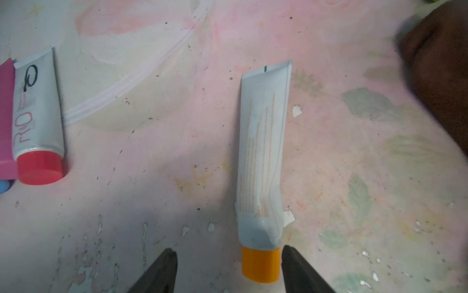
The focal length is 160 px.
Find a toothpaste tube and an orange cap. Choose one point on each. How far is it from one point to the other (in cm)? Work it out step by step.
Toothpaste tube: at (263, 152), depth ≈ 12.6 cm
Orange cap: at (261, 264), depth ≈ 10.9 cm
Gap across the image ≈ 7.0 cm
Depth gap = 12.6 - 10.9 = 1.7 cm
Straight-line distance = sqrt(gap across the image^2 + depth gap^2) = sqrt(7.0^2 + 1.7^2) = 7.2 cm
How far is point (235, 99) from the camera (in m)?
0.162
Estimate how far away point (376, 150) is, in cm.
14.0
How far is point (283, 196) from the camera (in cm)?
13.9
